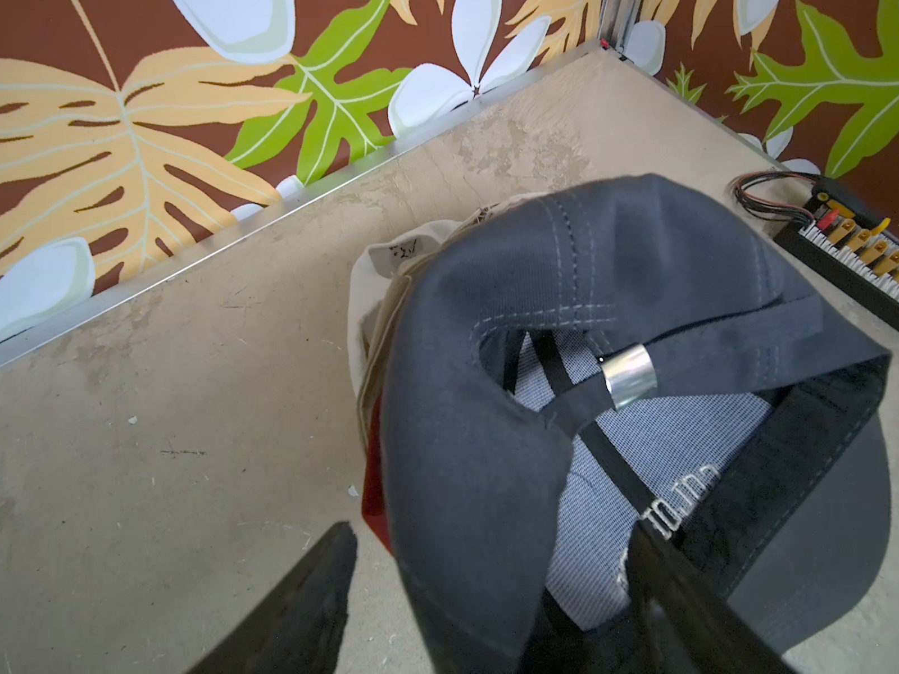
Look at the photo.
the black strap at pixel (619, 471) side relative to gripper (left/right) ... right
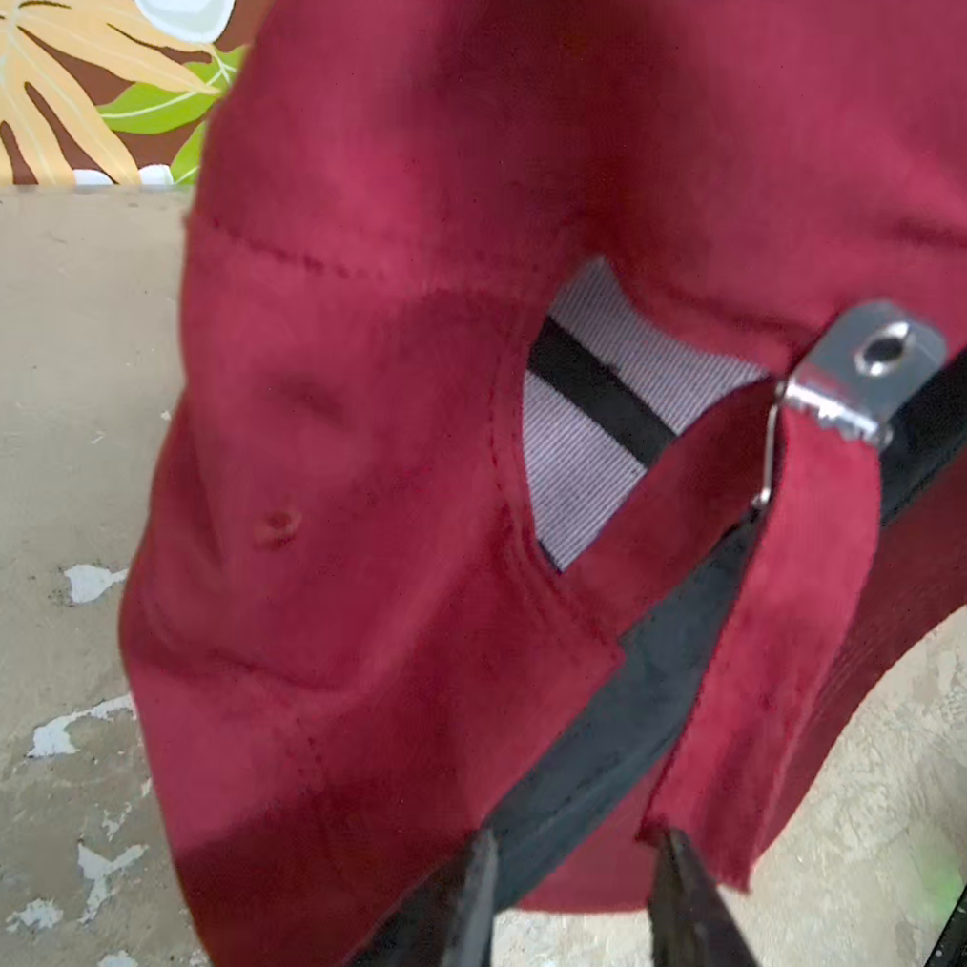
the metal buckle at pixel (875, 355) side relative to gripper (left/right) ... right
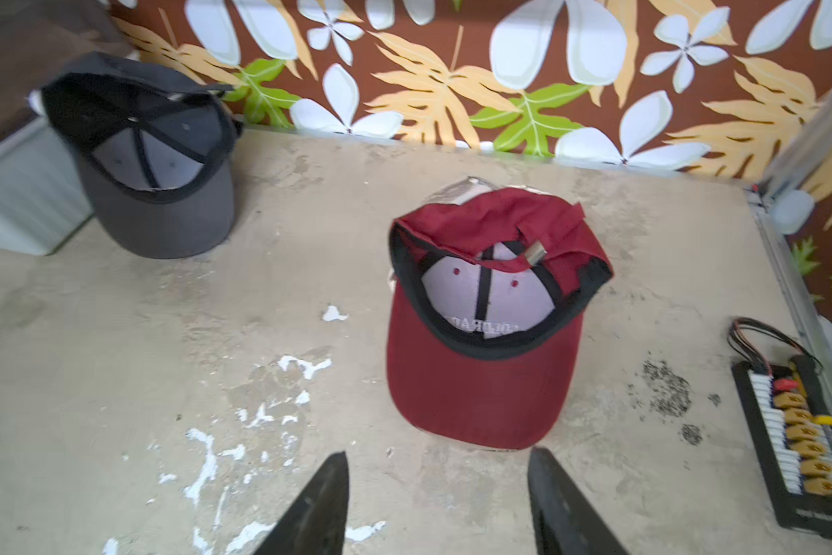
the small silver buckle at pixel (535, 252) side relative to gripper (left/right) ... right
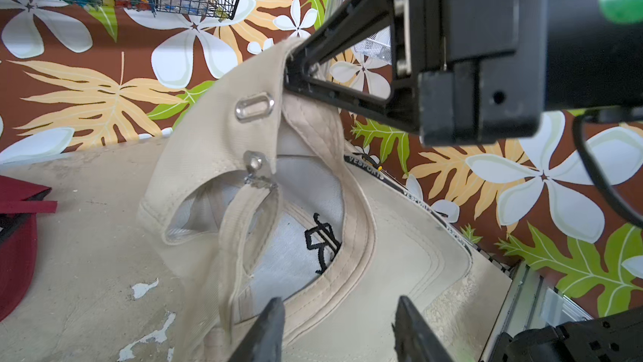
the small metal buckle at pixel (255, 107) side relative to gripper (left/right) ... left
